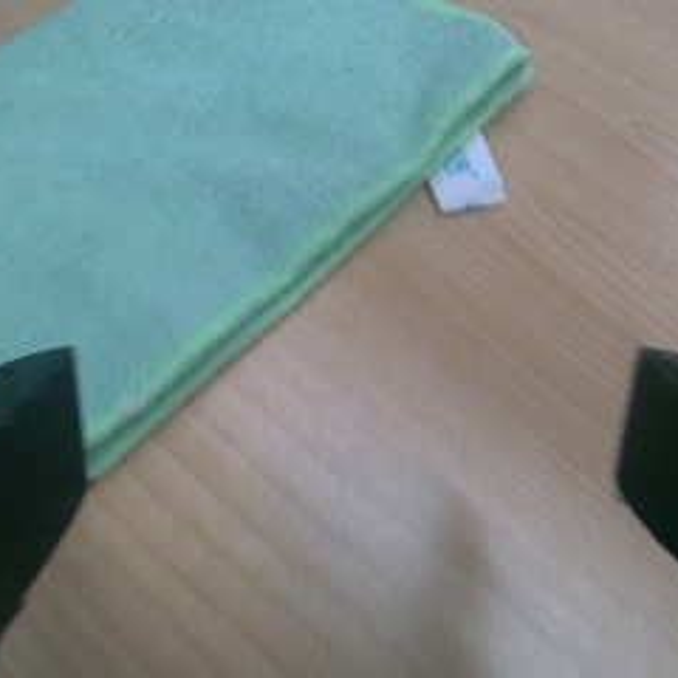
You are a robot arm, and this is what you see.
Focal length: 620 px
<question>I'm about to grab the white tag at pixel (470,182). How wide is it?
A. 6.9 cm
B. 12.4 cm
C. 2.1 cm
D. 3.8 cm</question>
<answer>C. 2.1 cm</answer>
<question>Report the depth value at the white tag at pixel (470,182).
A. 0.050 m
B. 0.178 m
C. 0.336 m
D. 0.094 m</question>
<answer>B. 0.178 m</answer>
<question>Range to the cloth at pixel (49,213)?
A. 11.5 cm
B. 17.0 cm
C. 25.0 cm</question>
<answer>B. 17.0 cm</answer>
